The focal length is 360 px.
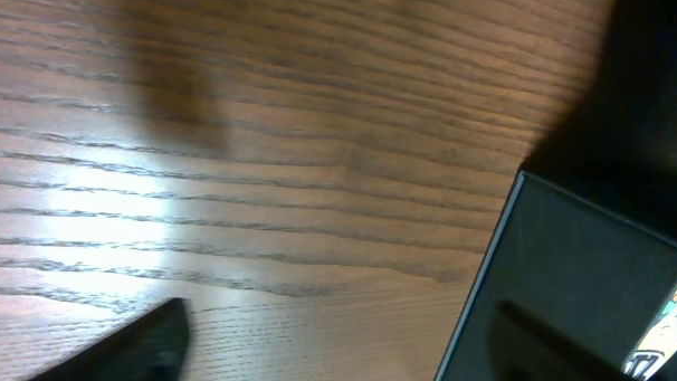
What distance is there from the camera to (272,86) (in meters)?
0.13

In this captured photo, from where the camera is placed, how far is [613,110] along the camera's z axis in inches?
7.84

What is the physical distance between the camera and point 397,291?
202 mm

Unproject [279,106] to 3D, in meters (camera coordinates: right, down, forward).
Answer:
(-0.022, -0.032, 0.137)

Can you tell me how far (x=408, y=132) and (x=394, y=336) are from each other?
128 mm

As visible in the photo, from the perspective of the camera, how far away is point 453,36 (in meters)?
0.15

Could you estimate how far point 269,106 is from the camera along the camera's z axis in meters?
0.14

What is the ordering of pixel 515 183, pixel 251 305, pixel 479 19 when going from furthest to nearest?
pixel 515 183, pixel 251 305, pixel 479 19

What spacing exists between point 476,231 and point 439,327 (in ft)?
0.23

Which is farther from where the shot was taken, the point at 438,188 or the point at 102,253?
the point at 438,188

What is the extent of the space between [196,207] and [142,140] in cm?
3.2

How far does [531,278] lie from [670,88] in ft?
0.46

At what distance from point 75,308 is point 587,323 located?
0.715ft

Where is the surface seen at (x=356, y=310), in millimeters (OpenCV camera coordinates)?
(10, 65, 198)

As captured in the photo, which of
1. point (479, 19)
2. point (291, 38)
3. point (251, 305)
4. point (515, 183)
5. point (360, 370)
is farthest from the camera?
point (360, 370)

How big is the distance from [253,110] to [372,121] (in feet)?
0.16

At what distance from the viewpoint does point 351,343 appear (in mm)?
208

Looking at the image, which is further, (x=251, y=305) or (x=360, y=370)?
(x=360, y=370)

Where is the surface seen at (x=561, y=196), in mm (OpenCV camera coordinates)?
(107, 3, 174)

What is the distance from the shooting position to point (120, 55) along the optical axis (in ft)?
0.37

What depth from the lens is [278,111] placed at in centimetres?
13.7

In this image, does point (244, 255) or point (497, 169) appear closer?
point (244, 255)

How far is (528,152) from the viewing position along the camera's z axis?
0.626ft
